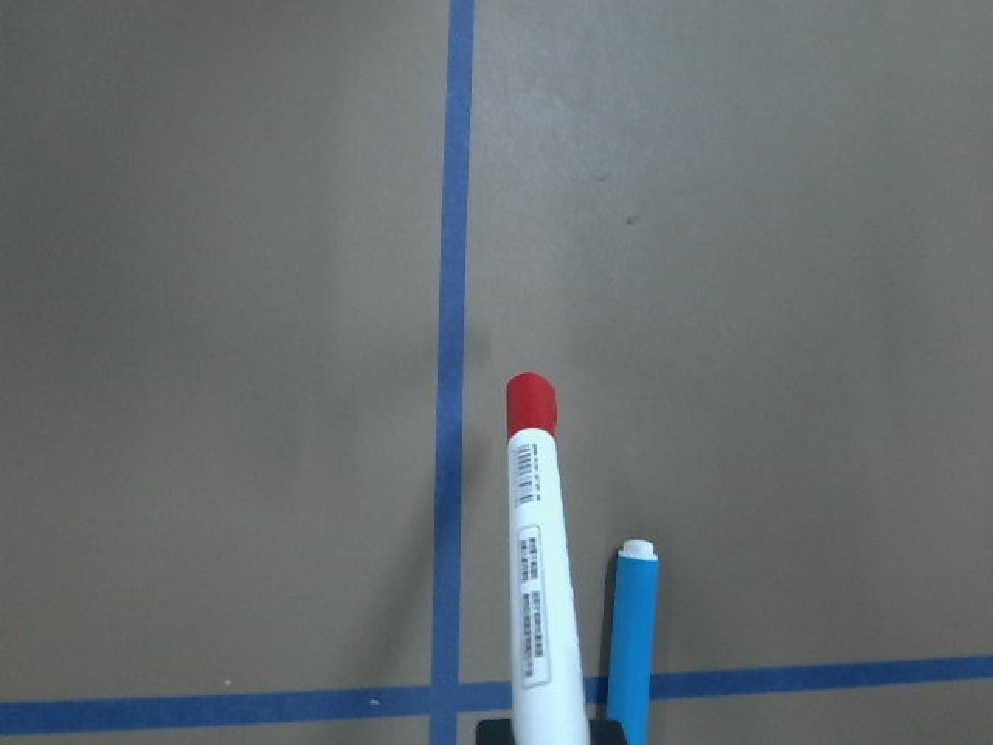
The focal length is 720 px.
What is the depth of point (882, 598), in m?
0.311
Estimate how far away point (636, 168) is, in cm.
30.4
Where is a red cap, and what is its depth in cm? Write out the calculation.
Location: (532, 407)
Edge pixels: (508, 405), (556, 405)
Span in pixels = 556 - 508 = 48 px
Real span ≈ 1.5 cm
Depth = focal length · real span / span in pixels = 720 · 1.5 / 48 = 22.5 cm
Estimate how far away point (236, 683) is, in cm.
24.2
